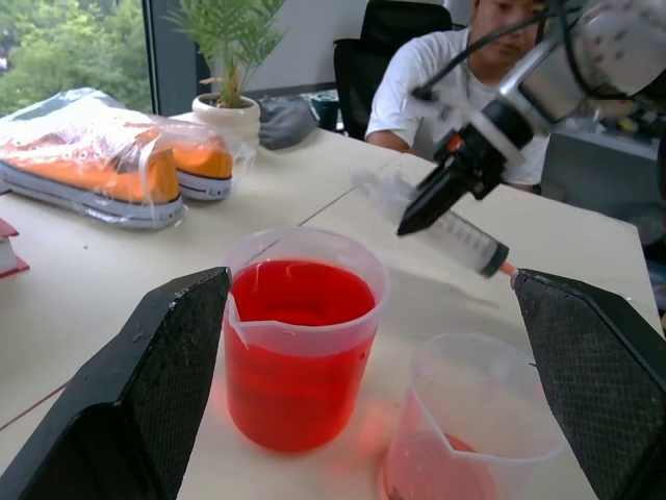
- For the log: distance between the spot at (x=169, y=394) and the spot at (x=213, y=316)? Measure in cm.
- Roughly 2.4 centimetres.
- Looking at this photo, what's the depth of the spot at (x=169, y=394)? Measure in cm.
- Roughly 6.7 centimetres.
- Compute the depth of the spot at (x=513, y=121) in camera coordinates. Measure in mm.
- Roughly 306 millimetres.
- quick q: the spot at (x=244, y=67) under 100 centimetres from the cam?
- Yes.
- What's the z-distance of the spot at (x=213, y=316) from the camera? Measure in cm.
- Roughly 8.9 centimetres.
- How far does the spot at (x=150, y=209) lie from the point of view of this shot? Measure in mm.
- Roughly 386 millimetres.
